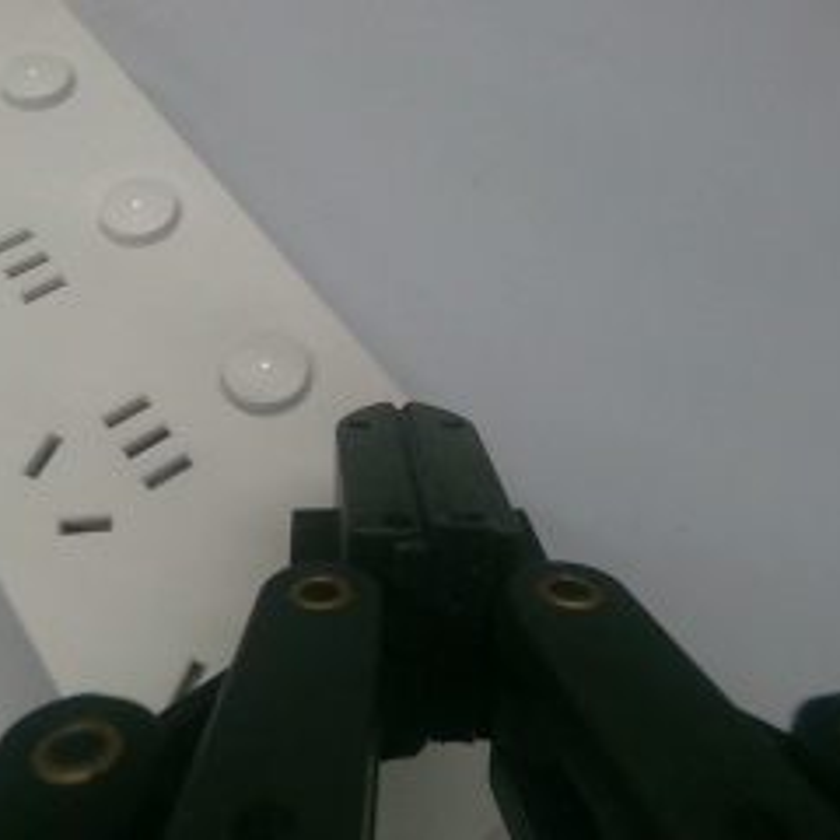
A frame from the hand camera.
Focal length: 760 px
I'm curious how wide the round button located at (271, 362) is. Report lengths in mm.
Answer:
14 millimeters
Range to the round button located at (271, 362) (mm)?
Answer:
123 millimeters
